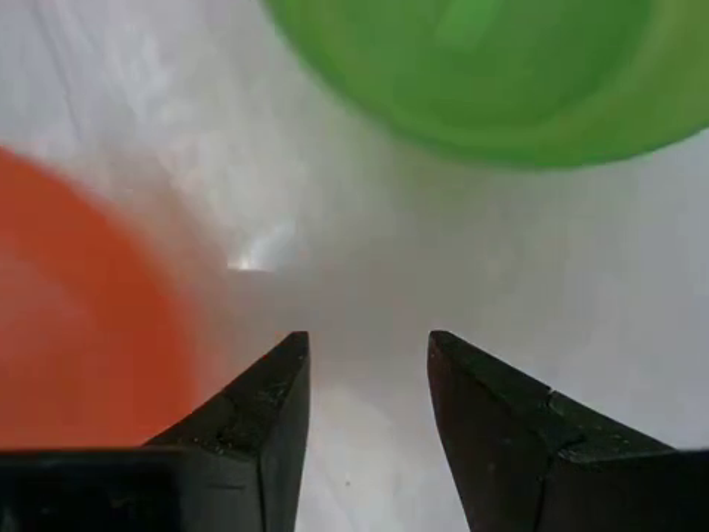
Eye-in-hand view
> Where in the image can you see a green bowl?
[528, 74]
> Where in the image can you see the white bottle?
No white bottle in view, so I can't say.
